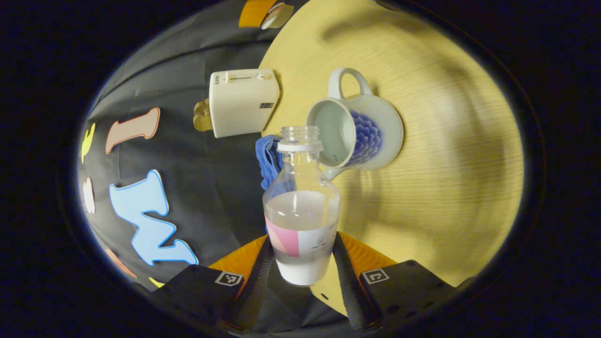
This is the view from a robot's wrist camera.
Point column 245, row 192 appears at a camera distance of 466 millimetres.
Given point column 423, row 200 and point column 303, row 122, the farther one from the lens is point column 303, row 122.
Point column 420, row 126 lies at roughly 110 millimetres from the camera.
Point column 412, row 219 sits 137 millimetres from the camera.
Depth-wise, point column 208, row 201 exceeds point column 405, row 241 by 264 millimetres.
The distance from point column 405, row 241 to point column 245, row 192 is 455 millimetres.
